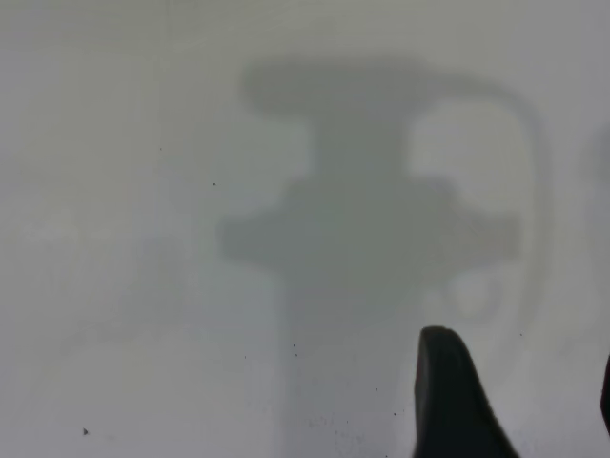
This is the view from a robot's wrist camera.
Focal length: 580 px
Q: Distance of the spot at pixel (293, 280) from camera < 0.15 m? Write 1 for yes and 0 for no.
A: 0
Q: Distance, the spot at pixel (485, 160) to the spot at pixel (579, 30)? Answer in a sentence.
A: That's roughly 0.077 m.
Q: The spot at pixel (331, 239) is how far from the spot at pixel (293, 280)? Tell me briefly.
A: Roughly 0.031 m.
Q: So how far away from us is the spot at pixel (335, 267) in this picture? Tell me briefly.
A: 0.320 m, roughly.
